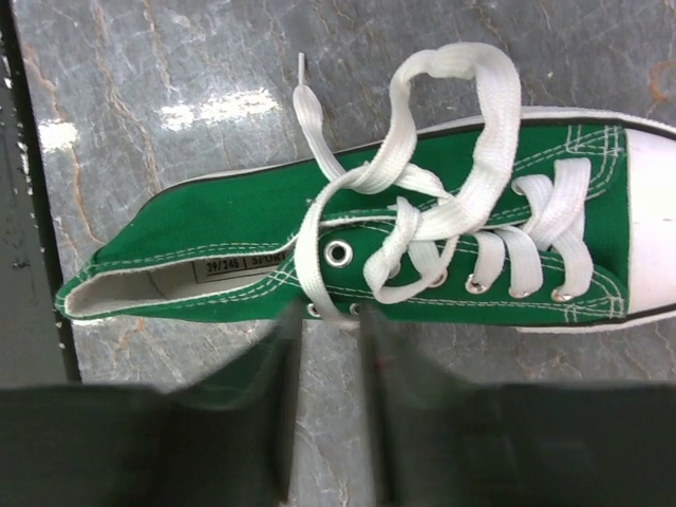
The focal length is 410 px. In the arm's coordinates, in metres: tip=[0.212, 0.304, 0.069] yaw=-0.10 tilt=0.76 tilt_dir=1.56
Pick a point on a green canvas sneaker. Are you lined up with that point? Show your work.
Green canvas sneaker: at (529, 217)
Where the gripper would land if lowered vertically: (330, 312)
Offset right in the picture ≈ 0.069 m
Offset up in the picture ≈ 0.034 m
Picture right, in the arm's axes = (cos(yaw), sin(yaw)) = (cos(-0.10), sin(-0.10)) = (0.995, -0.100)
Picture up, in the arm's axes = (-sin(yaw), cos(yaw)) = (0.100, 0.995)
Move = offset right · picture right + offset up · picture up = 0.069 · (0.995, -0.100) + 0.034 · (0.100, 0.995) = (0.072, 0.027) m
Goal = tip + move = (0.212, 0.304) + (0.072, 0.027) = (0.284, 0.331) m
Distance to move = √(0.072² + 0.027²) = 0.077 m
Lined up (within 0.02 m)? 0.077 ≥ 0.02, so no
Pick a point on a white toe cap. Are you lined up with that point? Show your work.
White toe cap: at (651, 153)
Where the gripper would land if lowered vertically: (330, 312)
Offset right in the picture ≈ 0.117 m
Offset up in the picture ≈ 0.057 m
Picture right, in the arm's axes = (cos(yaw), sin(yaw)) = (cos(-0.10), sin(-0.10)) = (0.995, -0.100)
Picture up, in the arm's axes = (-sin(yaw), cos(yaw)) = (0.100, 0.995)
Move = offset right · picture right + offset up · picture up = 0.117 · (0.995, -0.100) + 0.057 · (0.100, 0.995) = (0.122, 0.045) m
Goal = tip + move = (0.212, 0.304) + (0.122, 0.045) = (0.334, 0.349) m
Distance to move = √(0.122² + 0.045²) = 0.130 m
Lined up (within 0.02 m)? 0.130 ≥ 0.02, so no
